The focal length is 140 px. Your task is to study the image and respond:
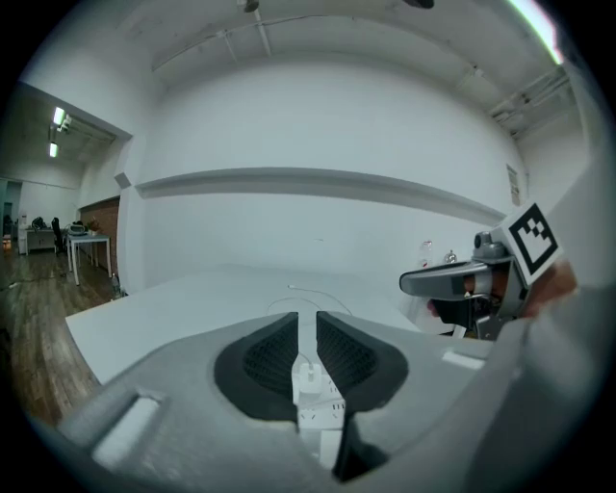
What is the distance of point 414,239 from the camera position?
1.082 meters

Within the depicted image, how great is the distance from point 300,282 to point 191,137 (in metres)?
1.711

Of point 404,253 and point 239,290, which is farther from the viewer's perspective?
point 404,253

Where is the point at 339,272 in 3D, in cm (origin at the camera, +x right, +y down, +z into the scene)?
(26.1, 23.5, 113.8)

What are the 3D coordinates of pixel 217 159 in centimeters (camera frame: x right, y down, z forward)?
(-75.8, -70.7, 100.8)

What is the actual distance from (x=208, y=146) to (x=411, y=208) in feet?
6.127

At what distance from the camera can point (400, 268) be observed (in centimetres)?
110.3

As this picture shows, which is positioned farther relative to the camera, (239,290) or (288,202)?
(288,202)

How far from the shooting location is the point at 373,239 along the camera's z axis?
1.109 meters

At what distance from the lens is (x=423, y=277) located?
130mm

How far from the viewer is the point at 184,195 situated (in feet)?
3.992

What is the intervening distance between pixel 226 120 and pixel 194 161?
18.55 inches

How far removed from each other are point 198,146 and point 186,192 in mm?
488

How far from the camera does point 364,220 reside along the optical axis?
1107mm

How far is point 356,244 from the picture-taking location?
1120mm

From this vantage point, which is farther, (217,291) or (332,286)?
(332,286)

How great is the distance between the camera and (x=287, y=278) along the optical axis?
840 millimetres

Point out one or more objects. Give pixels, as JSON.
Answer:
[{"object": "strip", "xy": [313, 399]}]
